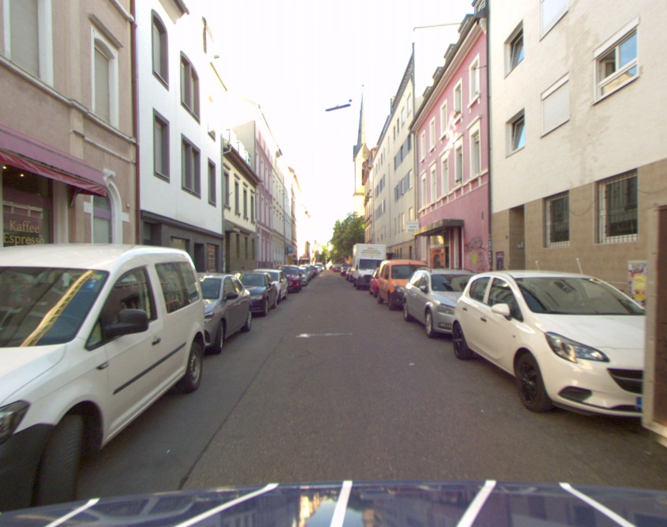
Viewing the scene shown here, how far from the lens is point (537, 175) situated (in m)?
12.3

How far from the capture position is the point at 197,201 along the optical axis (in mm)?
18760

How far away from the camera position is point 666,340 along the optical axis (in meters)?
2.59

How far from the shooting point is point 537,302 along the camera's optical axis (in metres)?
6.83

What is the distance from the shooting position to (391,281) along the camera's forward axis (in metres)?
14.9

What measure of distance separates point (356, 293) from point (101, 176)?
1560cm

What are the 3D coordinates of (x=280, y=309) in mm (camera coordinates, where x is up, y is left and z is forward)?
(-1834, 2094, 16792)

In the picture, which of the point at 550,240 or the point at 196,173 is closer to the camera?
the point at 550,240

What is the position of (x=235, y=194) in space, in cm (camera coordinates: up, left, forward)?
(420, 601, 2624)

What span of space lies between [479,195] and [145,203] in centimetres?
1231

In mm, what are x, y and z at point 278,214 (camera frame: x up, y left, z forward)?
(5550, 6102, 47908)

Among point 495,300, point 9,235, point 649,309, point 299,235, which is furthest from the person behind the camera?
point 299,235

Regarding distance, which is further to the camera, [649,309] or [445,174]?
[445,174]

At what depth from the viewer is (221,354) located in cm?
833

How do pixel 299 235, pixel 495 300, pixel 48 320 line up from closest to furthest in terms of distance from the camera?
pixel 48 320, pixel 495 300, pixel 299 235

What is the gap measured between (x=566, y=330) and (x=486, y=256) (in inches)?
485

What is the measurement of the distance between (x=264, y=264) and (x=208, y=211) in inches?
669

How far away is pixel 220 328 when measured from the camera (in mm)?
8071

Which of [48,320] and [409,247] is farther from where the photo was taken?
[409,247]

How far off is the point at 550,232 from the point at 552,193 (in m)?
1.15

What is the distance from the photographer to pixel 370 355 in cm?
784

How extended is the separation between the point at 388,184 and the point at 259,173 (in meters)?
14.6

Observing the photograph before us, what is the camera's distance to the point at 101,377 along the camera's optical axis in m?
3.20
